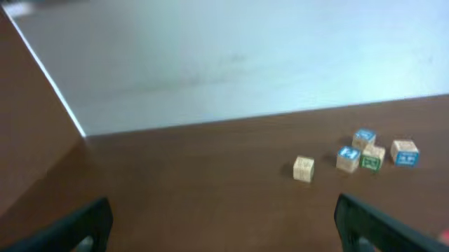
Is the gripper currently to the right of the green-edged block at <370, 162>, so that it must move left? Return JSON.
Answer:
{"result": false}
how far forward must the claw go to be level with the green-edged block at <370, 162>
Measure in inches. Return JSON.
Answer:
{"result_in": 10.5}
